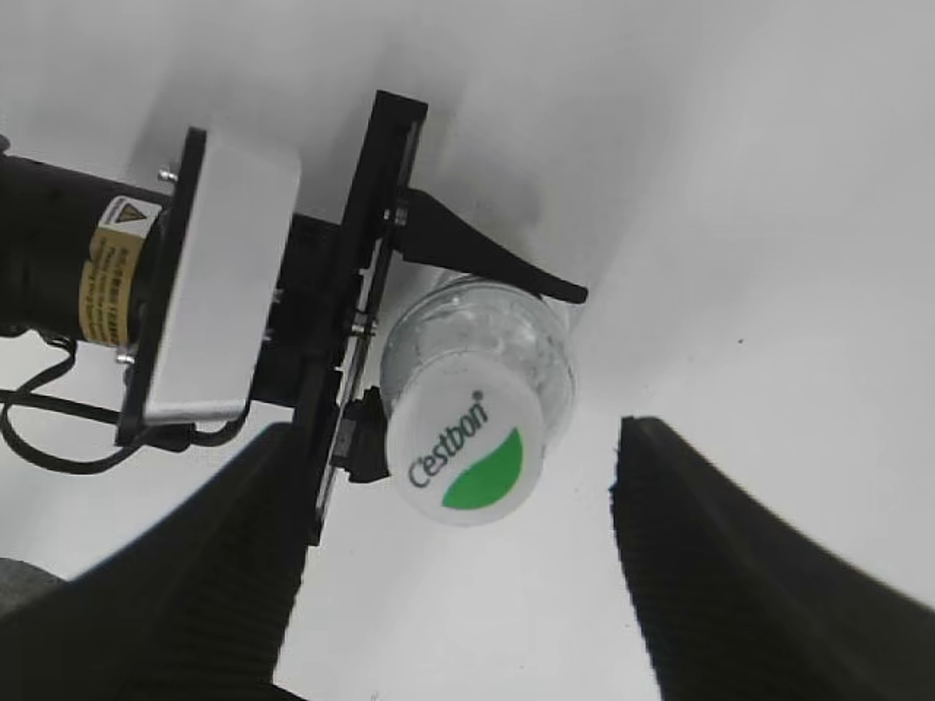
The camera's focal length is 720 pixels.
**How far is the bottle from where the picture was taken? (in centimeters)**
15.8

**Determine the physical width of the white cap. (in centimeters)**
3.5

